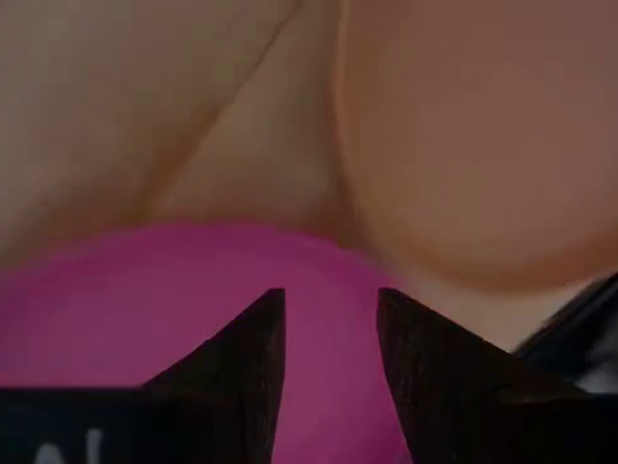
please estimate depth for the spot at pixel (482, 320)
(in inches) 8.1 in
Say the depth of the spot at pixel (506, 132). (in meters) 0.157 m
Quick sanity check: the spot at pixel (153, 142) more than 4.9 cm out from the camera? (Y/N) Y
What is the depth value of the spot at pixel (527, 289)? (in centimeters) 18.4 cm
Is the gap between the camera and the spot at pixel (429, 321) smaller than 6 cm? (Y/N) N
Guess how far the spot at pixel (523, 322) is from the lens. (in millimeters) 217 mm
